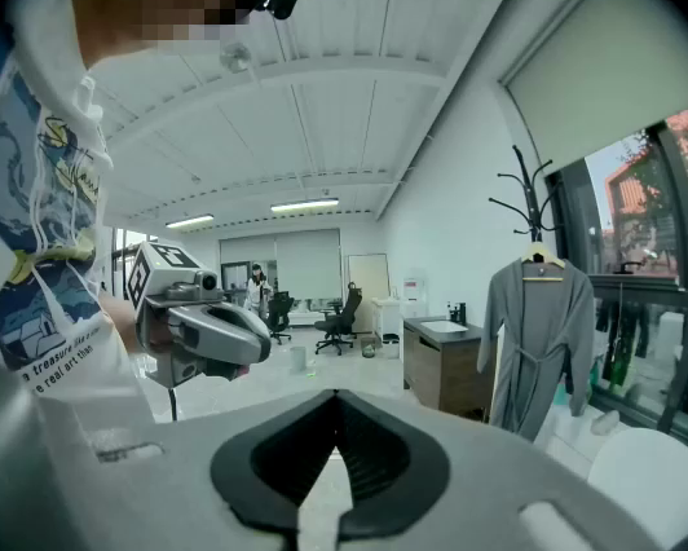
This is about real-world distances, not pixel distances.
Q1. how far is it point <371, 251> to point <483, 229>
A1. About 298.5 centimetres.

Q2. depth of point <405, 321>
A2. About 177.3 centimetres.

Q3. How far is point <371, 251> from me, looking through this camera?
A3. About 422.9 centimetres.

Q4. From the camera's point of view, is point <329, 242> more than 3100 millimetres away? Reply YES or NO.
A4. YES.

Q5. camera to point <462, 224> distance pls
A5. About 154.1 centimetres.

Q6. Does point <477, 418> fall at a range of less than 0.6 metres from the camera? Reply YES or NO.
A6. NO.

